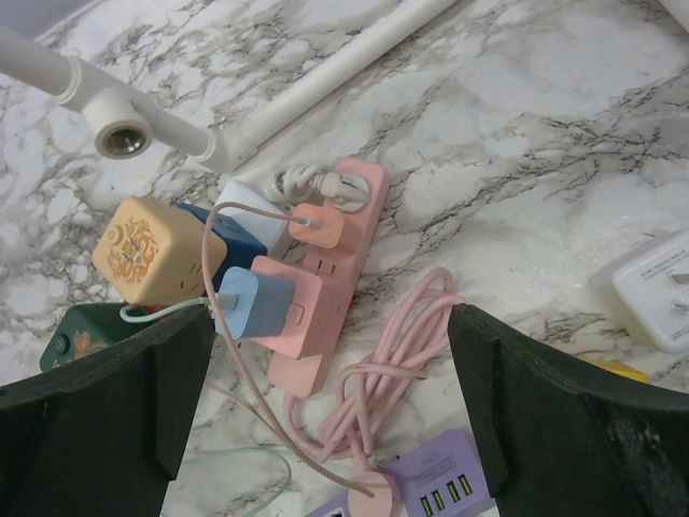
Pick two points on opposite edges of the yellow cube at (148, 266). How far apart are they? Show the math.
Physical span ≈ 6.7 cm
Edge pixels: (148, 200), (148, 304)
Apparent span = 304 - 200 = 104 px
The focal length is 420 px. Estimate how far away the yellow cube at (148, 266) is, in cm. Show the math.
Distance from the camera = focal length · physical span / apparent span = 420 · 6.7 / 104 = 27.1 cm
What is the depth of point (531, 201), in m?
0.322
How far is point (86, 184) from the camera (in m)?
0.510
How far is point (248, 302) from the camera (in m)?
0.253
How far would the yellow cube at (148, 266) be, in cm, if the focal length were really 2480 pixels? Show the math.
Distance from the camera = focal length · physical span / apparent span = 2480 · 6.7 / 104 = 159.8 cm
